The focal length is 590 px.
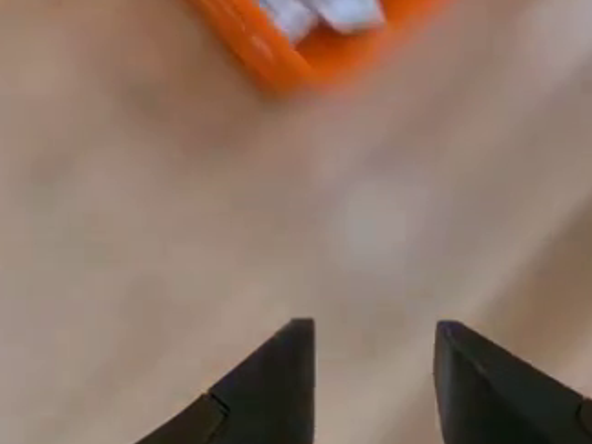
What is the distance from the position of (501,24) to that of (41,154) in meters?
0.176

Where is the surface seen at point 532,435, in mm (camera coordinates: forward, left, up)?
(65, -27, -24)

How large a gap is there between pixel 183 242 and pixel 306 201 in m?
0.043

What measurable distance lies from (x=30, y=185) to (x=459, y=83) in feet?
0.507

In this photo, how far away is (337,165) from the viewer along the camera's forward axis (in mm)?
209

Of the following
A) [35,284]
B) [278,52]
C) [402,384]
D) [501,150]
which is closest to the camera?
[278,52]

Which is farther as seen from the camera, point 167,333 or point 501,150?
point 501,150

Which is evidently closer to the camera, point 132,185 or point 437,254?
point 132,185

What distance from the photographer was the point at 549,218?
228 mm

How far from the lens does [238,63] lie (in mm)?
204

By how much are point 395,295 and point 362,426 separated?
0.047m

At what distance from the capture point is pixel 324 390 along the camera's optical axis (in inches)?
7.77

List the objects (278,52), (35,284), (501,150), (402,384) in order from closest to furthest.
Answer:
1. (278,52)
2. (35,284)
3. (402,384)
4. (501,150)

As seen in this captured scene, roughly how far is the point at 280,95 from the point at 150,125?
4.4 centimetres

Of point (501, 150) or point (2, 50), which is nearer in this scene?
point (2, 50)

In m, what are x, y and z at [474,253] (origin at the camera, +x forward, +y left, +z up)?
(0.218, -0.066, -0.012)

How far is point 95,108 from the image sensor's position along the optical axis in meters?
0.191

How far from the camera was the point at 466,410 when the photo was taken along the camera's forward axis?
0.085m

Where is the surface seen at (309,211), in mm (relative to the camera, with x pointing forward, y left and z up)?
(204, -5, 4)

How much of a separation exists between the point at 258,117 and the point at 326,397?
97 mm

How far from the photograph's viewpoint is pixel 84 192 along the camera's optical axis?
187 mm

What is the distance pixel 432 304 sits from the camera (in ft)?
0.693

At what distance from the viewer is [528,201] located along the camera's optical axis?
8.91 inches
